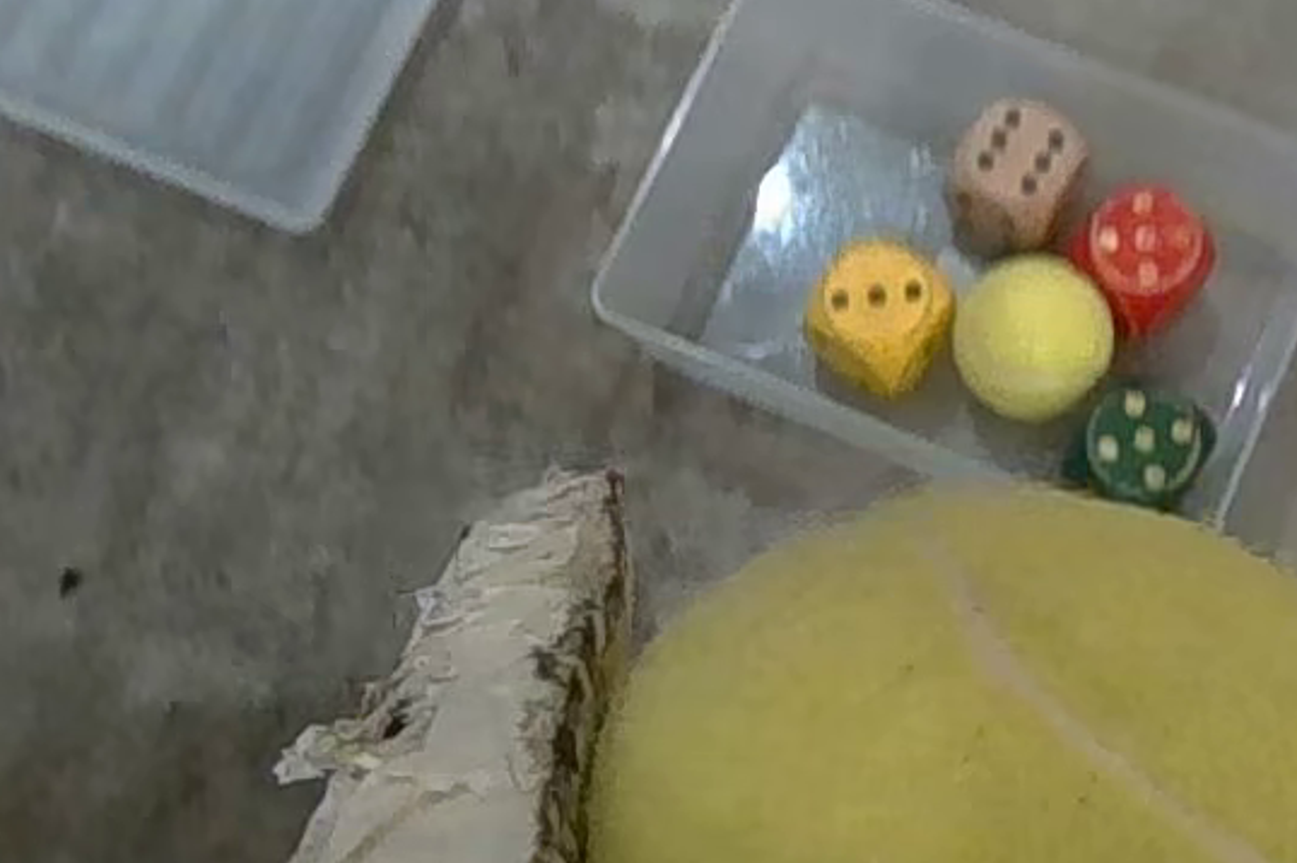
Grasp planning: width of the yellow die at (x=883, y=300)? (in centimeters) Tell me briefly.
Side to side, the width of the yellow die at (x=883, y=300) is about 5.4 centimeters.
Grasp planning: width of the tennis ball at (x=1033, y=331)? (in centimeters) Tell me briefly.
Side to side, the width of the tennis ball at (x=1033, y=331) is about 6.4 centimeters.
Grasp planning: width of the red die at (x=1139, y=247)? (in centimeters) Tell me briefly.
Side to side, the width of the red die at (x=1139, y=247) is about 5.2 centimeters.
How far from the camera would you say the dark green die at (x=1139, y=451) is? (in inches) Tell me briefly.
From the viewpoint of this photo, the dark green die at (x=1139, y=451) is 24.1 inches away.
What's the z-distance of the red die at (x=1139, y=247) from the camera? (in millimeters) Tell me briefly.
The camera is separated from the red die at (x=1139, y=247) by 626 millimeters.
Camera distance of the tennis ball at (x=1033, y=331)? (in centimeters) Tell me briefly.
Measured from the camera, the tennis ball at (x=1033, y=331) is 61.8 centimeters away.
